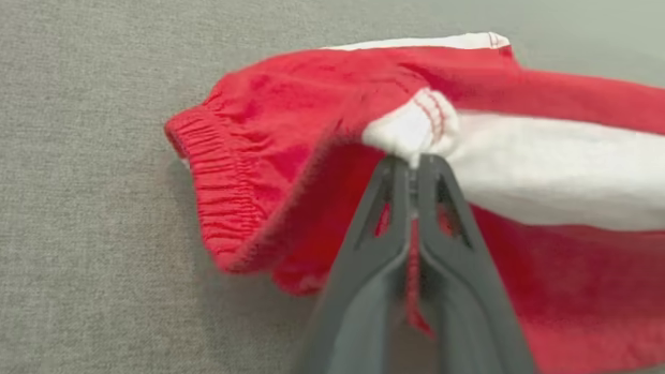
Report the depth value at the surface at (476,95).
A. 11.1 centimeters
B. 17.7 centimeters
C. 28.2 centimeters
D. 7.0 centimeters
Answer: A.
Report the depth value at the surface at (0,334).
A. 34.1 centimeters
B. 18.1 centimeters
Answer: B.
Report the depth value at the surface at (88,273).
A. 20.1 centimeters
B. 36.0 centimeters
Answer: A.
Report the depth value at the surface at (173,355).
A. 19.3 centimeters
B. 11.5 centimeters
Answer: A.
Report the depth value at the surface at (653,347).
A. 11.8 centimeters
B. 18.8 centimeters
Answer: B.
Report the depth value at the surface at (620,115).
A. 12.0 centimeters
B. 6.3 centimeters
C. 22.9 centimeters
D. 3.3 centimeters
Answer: A.
